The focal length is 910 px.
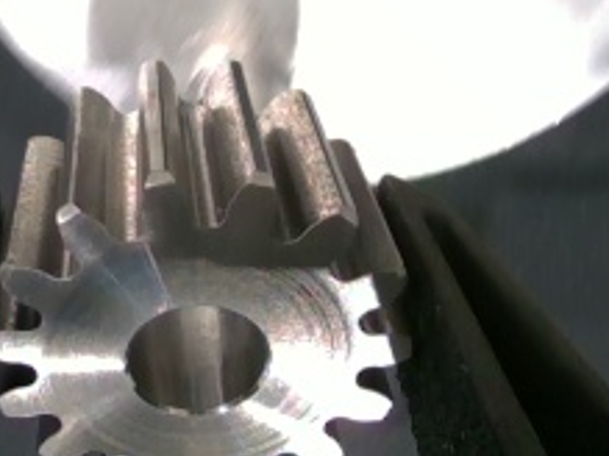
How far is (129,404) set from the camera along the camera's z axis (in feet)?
0.343

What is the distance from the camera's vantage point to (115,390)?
103 millimetres

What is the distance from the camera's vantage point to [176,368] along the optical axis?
0.358ft

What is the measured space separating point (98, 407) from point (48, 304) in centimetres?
1.6

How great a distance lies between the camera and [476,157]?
0.175 m

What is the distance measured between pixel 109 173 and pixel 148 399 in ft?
0.089

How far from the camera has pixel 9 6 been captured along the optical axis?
0.144 m

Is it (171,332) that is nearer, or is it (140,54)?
(171,332)

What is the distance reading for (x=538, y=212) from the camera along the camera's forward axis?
0.628 ft

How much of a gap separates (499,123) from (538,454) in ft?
0.311

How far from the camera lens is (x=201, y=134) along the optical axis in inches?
4.31

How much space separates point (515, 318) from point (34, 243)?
51 mm

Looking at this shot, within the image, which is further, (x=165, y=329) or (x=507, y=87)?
(x=507, y=87)

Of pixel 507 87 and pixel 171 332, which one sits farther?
pixel 507 87

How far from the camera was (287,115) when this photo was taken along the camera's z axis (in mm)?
118

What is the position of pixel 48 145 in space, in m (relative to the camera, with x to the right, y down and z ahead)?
(-0.032, -0.010, 0.109)

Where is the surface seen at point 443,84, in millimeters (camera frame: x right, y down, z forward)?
(23, -25, 165)

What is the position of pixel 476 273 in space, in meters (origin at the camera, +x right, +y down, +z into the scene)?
(0.018, 0.005, 0.105)

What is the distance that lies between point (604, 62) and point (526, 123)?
0.016 meters

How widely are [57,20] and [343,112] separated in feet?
0.173

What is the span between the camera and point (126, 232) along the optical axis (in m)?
0.096
